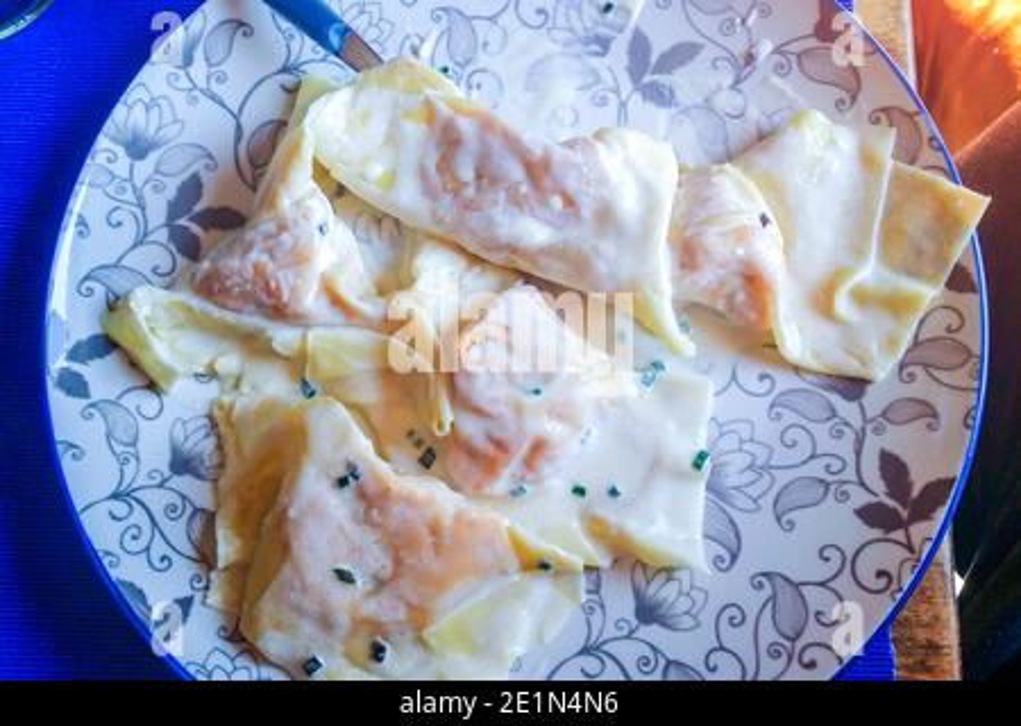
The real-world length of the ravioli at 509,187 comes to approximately 0.100 metres.
